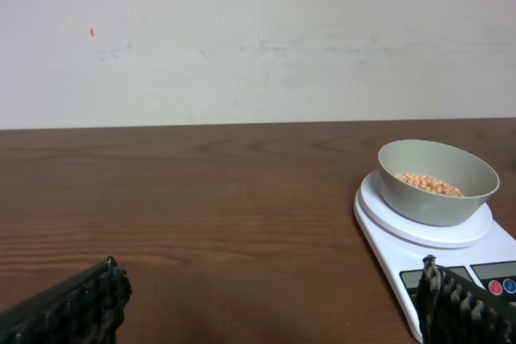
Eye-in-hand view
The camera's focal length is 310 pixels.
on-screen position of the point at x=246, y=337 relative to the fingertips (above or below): Below.
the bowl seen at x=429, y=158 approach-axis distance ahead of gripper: 0.274 m.
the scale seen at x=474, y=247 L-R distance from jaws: 0.201 m to the right.
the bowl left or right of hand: Right.
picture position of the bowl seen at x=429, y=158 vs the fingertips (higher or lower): Higher.
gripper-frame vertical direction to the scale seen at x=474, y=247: Down.
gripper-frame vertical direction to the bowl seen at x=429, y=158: Down.
